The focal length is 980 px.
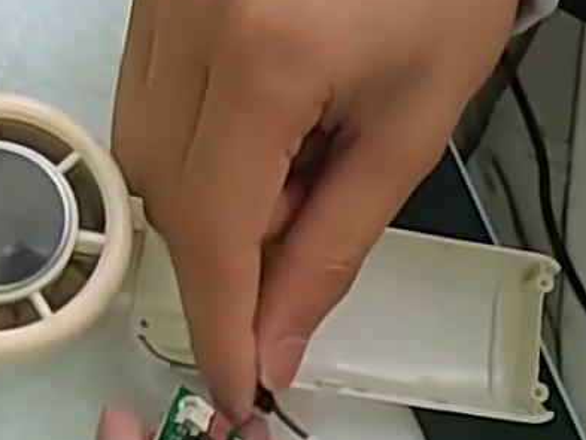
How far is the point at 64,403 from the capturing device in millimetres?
248

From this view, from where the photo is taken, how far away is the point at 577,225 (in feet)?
1.263

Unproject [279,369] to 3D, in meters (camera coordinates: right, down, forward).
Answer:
(-0.003, 0.034, 0.220)

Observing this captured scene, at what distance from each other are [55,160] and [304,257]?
0.058 metres

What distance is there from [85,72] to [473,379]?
132 mm

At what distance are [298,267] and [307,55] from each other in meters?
0.052

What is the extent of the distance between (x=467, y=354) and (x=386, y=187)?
0.056 metres

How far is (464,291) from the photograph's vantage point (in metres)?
0.256

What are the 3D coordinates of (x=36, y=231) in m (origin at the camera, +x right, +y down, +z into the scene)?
(-0.053, 0.002, 0.201)

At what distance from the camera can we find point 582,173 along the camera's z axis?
388mm

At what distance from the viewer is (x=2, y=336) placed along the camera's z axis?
0.195 metres

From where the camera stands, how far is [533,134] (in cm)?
38.8

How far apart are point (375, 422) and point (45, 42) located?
0.136 m

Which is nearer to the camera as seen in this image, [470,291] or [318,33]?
[318,33]

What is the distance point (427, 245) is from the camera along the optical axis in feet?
0.820

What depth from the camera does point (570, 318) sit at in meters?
0.385

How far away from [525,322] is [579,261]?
0.448 feet

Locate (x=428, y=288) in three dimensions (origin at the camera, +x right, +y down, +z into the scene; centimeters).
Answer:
(3.5, 1.8, 25.4)

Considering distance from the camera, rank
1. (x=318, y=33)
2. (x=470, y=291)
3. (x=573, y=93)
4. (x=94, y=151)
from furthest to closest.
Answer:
(x=573, y=93) → (x=470, y=291) → (x=94, y=151) → (x=318, y=33)

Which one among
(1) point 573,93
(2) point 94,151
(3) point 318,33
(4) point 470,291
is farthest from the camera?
(1) point 573,93

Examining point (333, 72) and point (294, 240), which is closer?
point (333, 72)

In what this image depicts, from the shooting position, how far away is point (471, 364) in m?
0.247

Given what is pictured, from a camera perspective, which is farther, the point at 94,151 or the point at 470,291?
the point at 470,291
